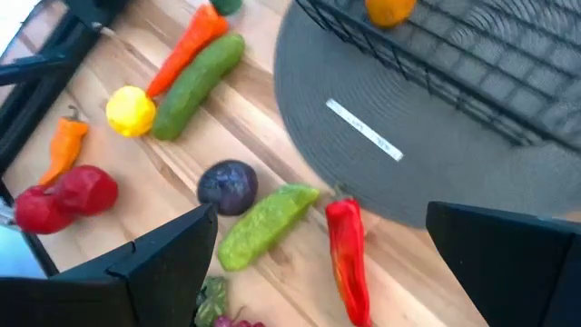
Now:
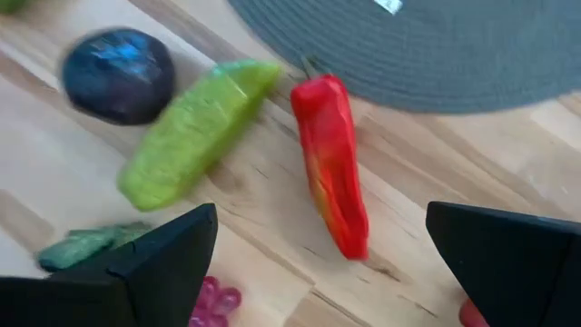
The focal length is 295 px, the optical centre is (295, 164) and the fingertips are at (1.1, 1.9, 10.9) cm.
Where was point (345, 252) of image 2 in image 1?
[353, 320]
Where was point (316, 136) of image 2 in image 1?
[338, 238]
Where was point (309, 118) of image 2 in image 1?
[334, 225]
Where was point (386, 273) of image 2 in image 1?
out of view
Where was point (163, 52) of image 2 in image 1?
[253, 176]
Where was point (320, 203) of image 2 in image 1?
[338, 283]
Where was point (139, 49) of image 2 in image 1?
[240, 176]
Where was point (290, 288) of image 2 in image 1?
out of view
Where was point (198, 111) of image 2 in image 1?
[268, 214]
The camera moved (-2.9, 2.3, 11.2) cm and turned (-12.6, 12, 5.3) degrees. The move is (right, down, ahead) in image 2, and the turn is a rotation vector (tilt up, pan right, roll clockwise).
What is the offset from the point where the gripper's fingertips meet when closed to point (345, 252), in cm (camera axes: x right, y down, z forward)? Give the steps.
Match in image 1: (353, 320)
Lens distortion: small
With the camera's turn undone = (353, 320) rotated by (12.6, -12, -5.3) degrees = (298, 240)
Parallax in x = 298 - 345 = -47 px
Pixels from centre = 298 - 295 = 3 px
Depth = (focal length * move right - pixels from centre * move ahead) / parallax = (295 * (-2.9) - 3 * 11.2) / (-47) = (-855.5 - 33.6) / (-47) = -889.1 / (-47) = 18.9 cm
Right of the camera = (x - centre x) * depth / focal length = (345 - 295) * 18.9 / 295 = 3.2 cm
Down from the camera = (y - centre y) * depth / focal length = (252 - 164) * 18.9 / 295 = 5.6 cm
Offset = (right, down, depth) - fingertips = (3.2, 5.6, 18.9) - (1.1, 1.9, 10.9) = (2.1, 3.7, 8.0) cm
Between the fingers? no
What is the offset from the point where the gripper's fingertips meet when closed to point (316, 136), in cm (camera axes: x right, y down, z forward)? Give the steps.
Match in image 1: (338, 238)
Lens distortion: small
With the camera's turn undone = (338, 238) rotated by (12.6, -12, -5.3) degrees = (279, 170)
Parallax in x = 279 - 316 = -37 px
Pixels from centre = 279 - 295 = -16 px
Depth = (focal length * move right - pixels from centre * move ahead) / parallax = (295 * (-2.9) - (-16) * 11.2) / (-37) = (-855.5 - (-179.2)) / (-37) = -676.3 / (-37) = 18.3 cm
Right of the camera = (x - centre x) * depth / focal length = (316 - 295) * 18.3 / 295 = 1.3 cm
Down from the camera = (y - centre y) * depth / focal length = (136 - 164) * 18.3 / 295 = -1.7 cm
Offset = (right, down, depth) - fingertips = (1.3, -1.7, 18.3) - (1.1, 1.9, 10.9) = (0.2, -3.6, 7.4) cm
Between the fingers? no
